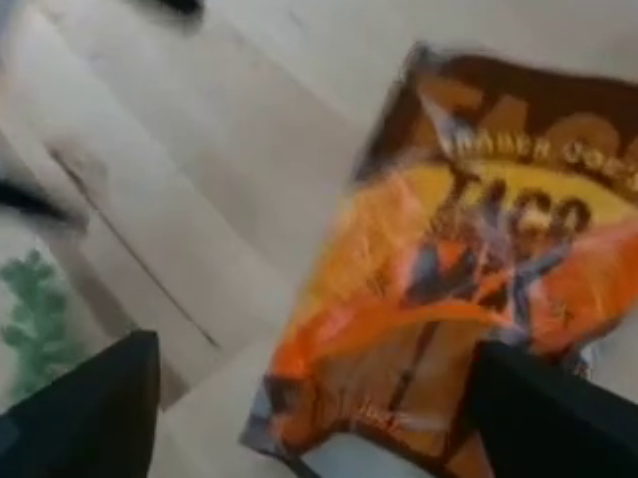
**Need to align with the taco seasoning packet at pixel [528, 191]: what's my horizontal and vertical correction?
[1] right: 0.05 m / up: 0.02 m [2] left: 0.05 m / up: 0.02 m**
1

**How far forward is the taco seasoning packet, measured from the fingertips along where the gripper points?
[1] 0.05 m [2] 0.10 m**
1

